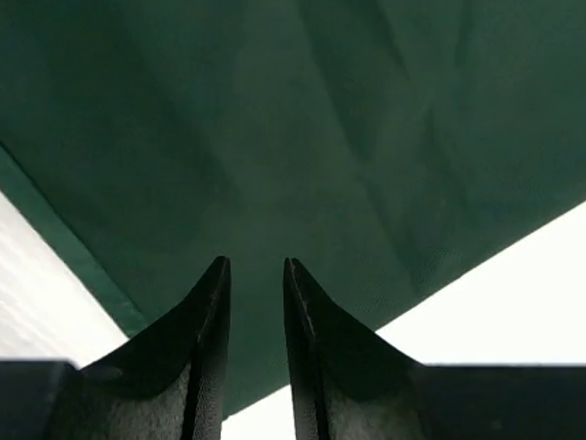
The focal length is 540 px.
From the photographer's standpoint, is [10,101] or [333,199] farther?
[333,199]

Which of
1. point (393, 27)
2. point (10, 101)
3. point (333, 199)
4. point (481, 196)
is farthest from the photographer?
point (481, 196)

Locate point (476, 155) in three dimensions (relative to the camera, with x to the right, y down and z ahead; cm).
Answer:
(6.6, -2.3, 19.6)

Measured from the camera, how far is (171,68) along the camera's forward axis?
0.148m

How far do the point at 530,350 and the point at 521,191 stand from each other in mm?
107

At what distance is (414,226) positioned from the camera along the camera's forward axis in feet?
0.673

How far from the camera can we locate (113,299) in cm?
18.1

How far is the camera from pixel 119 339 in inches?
7.55

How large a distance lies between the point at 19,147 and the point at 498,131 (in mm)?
158

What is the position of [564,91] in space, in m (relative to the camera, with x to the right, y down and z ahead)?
(0.097, -0.046, 0.193)

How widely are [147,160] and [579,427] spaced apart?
0.473ft

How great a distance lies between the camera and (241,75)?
0.512 feet

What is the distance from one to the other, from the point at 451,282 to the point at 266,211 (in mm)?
94

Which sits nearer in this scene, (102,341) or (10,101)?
(10,101)

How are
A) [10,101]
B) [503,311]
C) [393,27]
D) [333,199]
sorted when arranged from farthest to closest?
[503,311]
[333,199]
[393,27]
[10,101]

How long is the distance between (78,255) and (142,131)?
4.6cm

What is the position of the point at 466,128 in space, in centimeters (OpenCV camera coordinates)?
(6.0, -3.2, 18.9)

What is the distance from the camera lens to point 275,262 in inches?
7.62

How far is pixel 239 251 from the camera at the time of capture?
18.7 centimetres

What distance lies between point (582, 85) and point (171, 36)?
146 millimetres

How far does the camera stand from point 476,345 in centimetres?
26.1

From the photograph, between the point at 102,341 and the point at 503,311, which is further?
the point at 503,311

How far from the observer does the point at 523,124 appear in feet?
0.640
